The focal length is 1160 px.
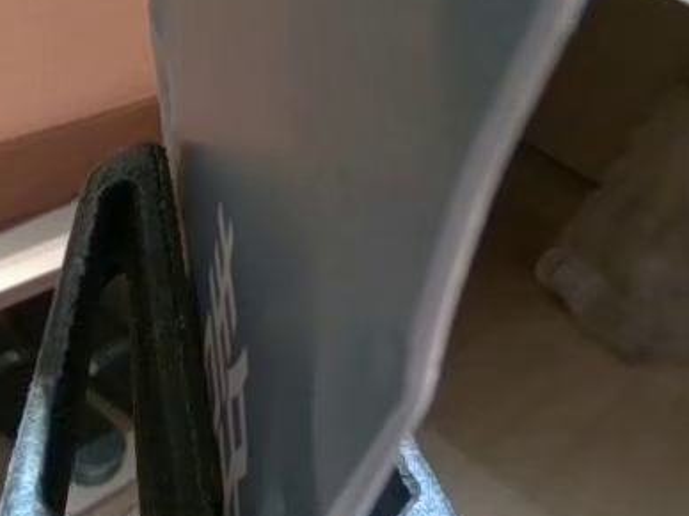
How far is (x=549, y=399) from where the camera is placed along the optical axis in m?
1.677

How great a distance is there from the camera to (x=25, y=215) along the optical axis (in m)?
0.858

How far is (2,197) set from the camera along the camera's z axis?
819mm

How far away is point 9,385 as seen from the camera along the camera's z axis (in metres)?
1.186

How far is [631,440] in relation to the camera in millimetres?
1669

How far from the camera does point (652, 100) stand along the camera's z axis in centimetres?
212.3

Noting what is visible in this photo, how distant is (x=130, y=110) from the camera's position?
2.962ft

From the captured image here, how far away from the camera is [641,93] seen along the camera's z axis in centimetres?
213.4

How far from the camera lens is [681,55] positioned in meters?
2.074
